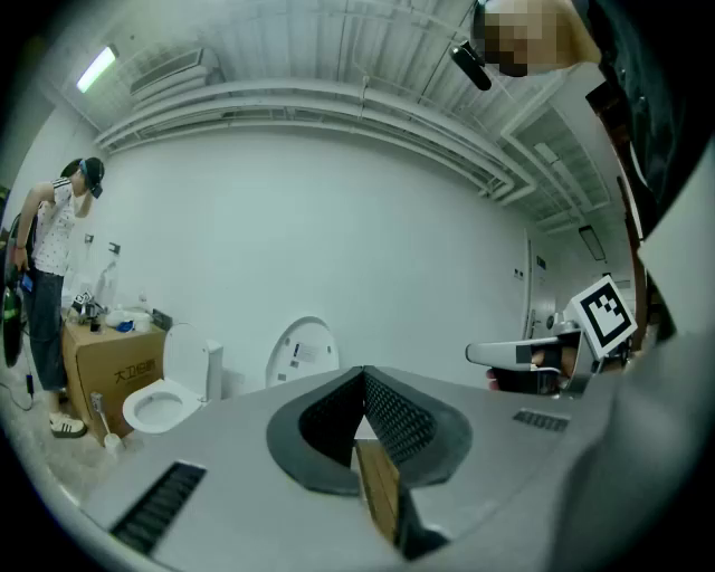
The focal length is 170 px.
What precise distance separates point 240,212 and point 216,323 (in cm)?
84.5

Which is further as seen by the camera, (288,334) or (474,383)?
(474,383)

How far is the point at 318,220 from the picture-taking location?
46.39 inches

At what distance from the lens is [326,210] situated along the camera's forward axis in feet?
3.922

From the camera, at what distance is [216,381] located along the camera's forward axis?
755 millimetres

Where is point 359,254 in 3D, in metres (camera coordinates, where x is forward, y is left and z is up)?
(1.202, 0.003, 0.215)

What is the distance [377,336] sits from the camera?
1.162 meters

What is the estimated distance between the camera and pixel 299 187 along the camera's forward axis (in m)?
1.181

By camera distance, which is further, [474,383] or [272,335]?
[474,383]

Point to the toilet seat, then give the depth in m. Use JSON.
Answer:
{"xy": [302, 351], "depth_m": 0.982}

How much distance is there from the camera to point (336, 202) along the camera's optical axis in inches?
47.82

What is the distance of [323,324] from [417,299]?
27.84 inches

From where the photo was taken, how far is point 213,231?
3.406ft

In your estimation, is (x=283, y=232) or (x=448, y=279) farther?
(x=448, y=279)

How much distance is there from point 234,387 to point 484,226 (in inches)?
102.93

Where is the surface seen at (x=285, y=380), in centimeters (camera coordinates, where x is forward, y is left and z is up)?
(89.7, 44.9, -58.5)

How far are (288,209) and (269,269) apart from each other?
1.549ft

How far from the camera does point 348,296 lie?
3.800ft
